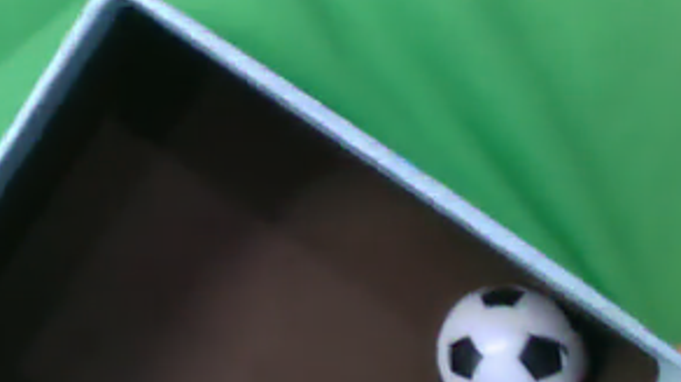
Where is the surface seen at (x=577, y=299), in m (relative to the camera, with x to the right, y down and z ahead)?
(0.050, 0.023, 0.234)

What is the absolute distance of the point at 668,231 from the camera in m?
0.291

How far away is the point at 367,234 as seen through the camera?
0.939ft

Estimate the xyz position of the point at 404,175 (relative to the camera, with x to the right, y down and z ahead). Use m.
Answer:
(0.015, -0.003, 0.250)

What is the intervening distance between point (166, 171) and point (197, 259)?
0.026m

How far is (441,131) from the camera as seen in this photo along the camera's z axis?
0.289 metres

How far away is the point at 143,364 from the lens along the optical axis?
286mm

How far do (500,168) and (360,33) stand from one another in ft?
0.171

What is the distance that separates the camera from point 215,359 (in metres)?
0.286

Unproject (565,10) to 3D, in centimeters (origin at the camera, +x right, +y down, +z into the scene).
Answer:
(5.8, -4.7, 29.0)

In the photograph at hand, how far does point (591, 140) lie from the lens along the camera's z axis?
11.44 inches

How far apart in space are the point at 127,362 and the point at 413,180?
97mm

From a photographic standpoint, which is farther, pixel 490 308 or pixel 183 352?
pixel 183 352

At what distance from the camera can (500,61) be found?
290mm

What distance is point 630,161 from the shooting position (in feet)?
0.954

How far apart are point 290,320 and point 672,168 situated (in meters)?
0.107

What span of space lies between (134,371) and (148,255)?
0.107 ft

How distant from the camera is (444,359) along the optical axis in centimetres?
26.5

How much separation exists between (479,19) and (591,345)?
0.294ft
